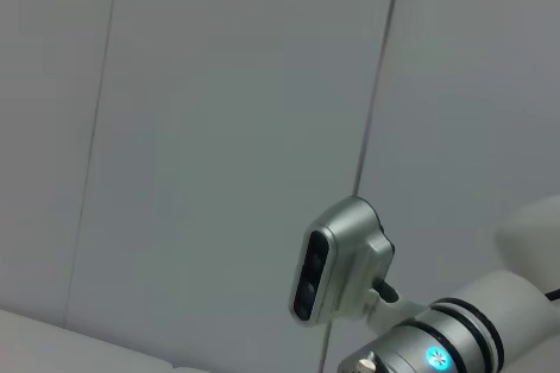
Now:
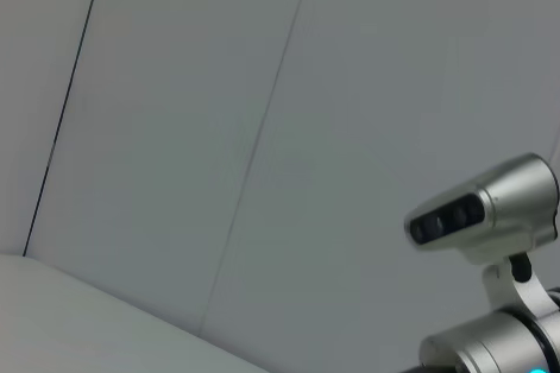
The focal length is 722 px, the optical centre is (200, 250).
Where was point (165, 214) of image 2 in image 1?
[12, 206]
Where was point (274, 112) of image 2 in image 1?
[108, 89]
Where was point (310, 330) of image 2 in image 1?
[173, 305]
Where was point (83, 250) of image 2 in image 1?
out of view
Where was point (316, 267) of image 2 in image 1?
[171, 242]
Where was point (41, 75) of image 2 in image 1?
out of view
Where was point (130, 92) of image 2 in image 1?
out of view
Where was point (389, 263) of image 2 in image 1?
[239, 228]
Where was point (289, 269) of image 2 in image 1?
[145, 246]
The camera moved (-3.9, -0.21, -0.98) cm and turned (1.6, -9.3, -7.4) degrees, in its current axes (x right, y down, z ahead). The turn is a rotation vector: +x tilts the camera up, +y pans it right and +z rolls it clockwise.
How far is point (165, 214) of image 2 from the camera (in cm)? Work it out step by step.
Match in image 1: (12, 206)
Lens distortion: small
Without the rotation = (12, 206) rotated by (-1.6, 9.3, 7.4) degrees = (139, 211)
Disparity in x = 139 - 165 = -26 px
Pixels from centre = 139 - 200 = -61 px
Depth = (focal length × move right - pixels from centre × move ahead) / disparity = (722 × (-3.9) - (-61) × (-0.98)) / (-26) = (-2815.8 - 59.78) / (-26) = -2875.58 / (-26) = 110.6 cm
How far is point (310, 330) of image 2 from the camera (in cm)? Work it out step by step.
Match in image 1: (173, 305)
Lens distortion: small
Without the rotation = (173, 305) rotated by (-1.6, 9.3, 7.4) degrees = (282, 329)
Disparity in x = 282 - 310 = -28 px
Pixels from centre = 282 - 200 = 82 px
Depth = (focal length × move right - pixels from centre × move ahead) / disparity = (722 × (-3.9) - 82 × (-0.98)) / (-28) = (-2815.8 - (-80.36)) / (-28) = -2735.44 / (-28) = 97.7 cm
